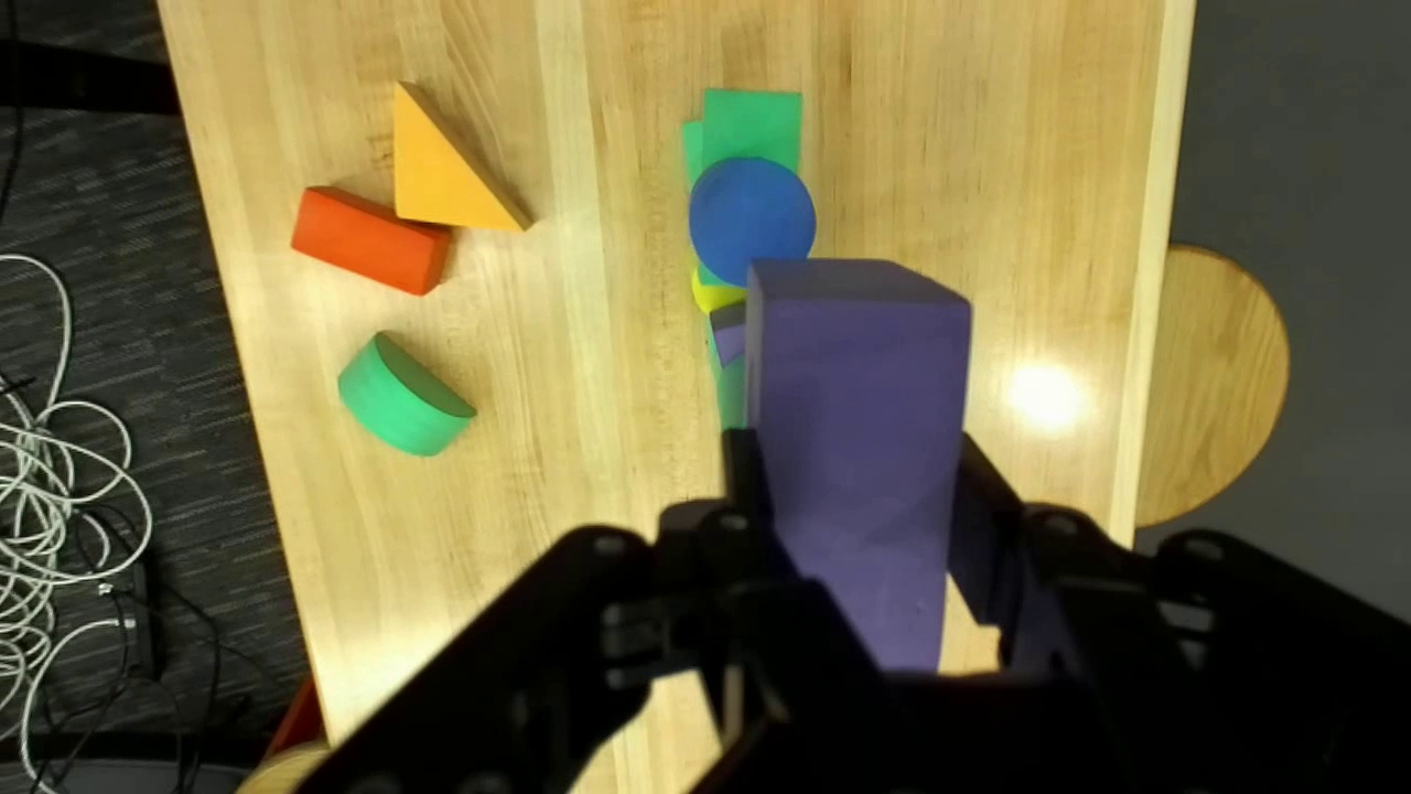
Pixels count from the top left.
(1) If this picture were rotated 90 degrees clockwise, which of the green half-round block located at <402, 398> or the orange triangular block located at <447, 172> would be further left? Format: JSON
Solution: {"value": "the green half-round block"}
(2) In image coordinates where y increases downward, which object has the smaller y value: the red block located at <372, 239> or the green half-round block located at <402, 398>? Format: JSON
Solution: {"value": "the red block"}
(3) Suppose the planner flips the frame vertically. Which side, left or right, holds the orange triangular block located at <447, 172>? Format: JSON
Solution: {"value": "left"}
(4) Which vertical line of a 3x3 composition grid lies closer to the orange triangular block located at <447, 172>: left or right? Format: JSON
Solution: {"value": "left"}
